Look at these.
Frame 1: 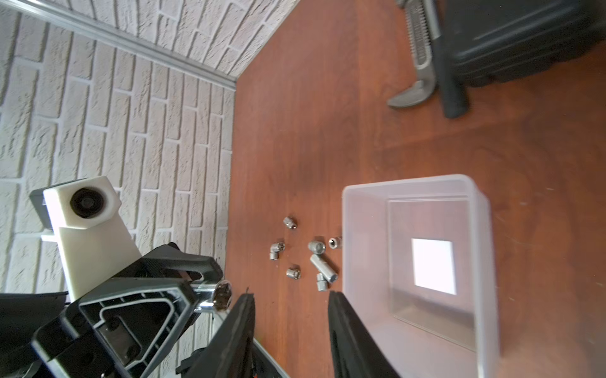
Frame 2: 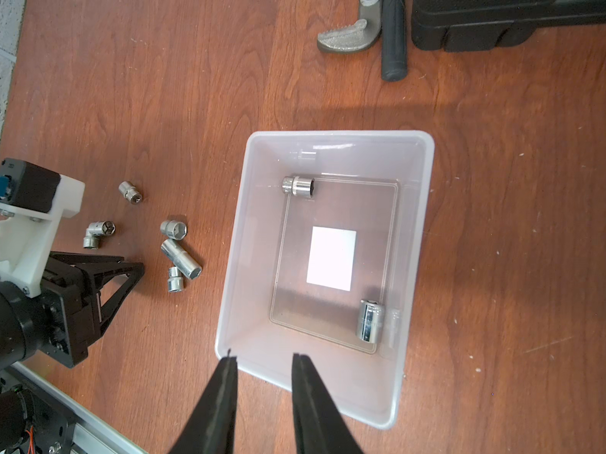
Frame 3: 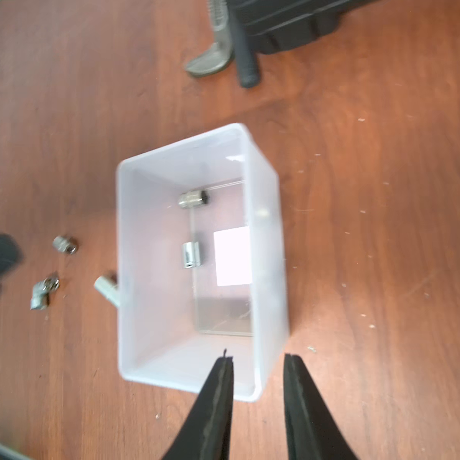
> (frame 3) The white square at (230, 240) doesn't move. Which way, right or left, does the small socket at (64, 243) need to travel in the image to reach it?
Right.
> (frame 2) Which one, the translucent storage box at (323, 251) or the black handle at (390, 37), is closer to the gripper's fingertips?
The translucent storage box.
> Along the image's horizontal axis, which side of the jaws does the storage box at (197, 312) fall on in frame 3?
Left.
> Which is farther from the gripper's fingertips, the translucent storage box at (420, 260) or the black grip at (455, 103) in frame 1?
The black grip.
